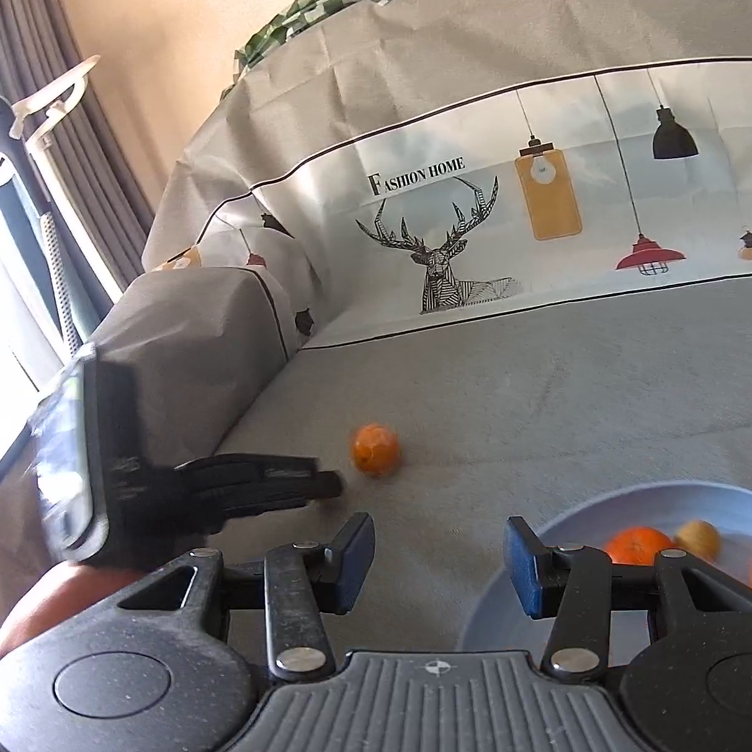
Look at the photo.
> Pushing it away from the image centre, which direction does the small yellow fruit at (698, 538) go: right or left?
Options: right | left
right
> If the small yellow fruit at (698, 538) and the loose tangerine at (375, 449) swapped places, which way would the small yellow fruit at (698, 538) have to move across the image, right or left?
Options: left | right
left
